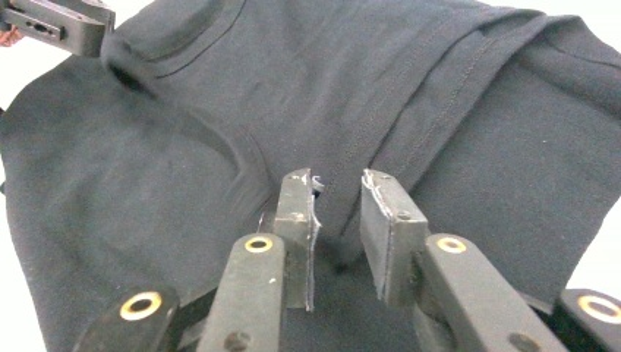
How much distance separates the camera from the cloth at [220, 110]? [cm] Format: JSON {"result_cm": 21.4}
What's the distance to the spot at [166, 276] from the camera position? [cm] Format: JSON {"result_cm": 16.4}
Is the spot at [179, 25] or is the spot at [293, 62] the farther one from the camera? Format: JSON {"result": "spot at [179, 25]"}
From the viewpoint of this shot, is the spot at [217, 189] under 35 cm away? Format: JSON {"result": true}
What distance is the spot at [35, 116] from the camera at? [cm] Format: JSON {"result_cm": 23.6}
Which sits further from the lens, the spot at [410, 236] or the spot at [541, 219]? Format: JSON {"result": "spot at [541, 219]"}
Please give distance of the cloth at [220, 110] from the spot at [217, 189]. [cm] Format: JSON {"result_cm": 6.0}
